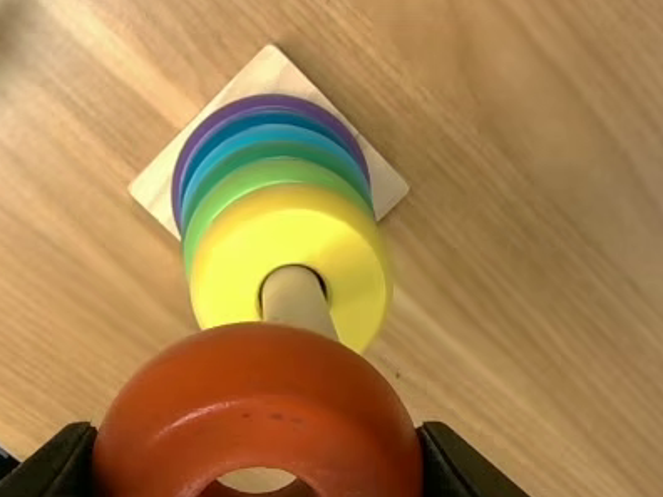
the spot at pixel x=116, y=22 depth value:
25.5 centimeters
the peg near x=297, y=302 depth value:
13.7 centimeters
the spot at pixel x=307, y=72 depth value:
27.3 centimeters
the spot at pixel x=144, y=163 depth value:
27.4 centimeters
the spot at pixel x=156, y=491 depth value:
8.2 centimeters
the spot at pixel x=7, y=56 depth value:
25.2 centimeters
